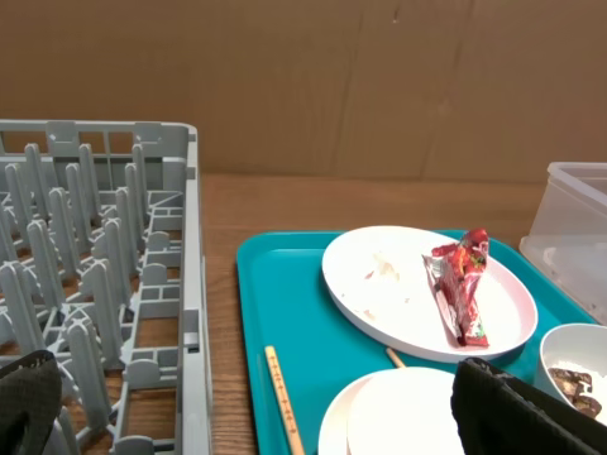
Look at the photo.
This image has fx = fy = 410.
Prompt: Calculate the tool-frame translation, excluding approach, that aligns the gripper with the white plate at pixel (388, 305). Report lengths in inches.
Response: right: 4.5 / down: 5.8

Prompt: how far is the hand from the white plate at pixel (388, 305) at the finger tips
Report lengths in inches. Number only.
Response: 11.6

